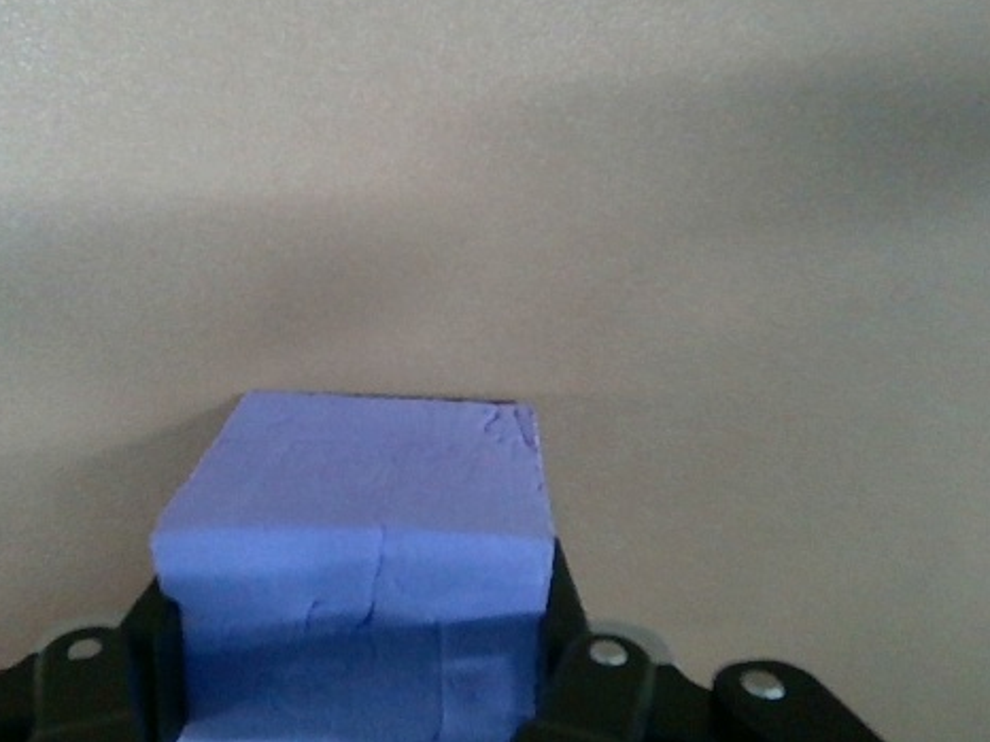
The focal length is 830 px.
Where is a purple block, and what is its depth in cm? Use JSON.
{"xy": [353, 553], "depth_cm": 12.7}
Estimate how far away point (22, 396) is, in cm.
17.6
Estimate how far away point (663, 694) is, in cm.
11.2
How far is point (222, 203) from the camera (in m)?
0.168
